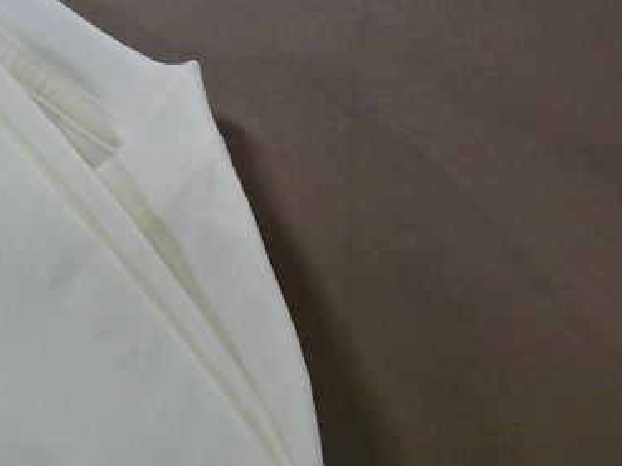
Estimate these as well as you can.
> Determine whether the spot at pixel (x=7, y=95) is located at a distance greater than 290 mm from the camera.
No.
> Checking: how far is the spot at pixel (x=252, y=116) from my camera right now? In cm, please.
~20.9 cm.
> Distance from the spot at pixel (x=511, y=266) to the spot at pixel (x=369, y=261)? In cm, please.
~3.5 cm.
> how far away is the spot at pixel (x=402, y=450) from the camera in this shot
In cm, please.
~19.4 cm.
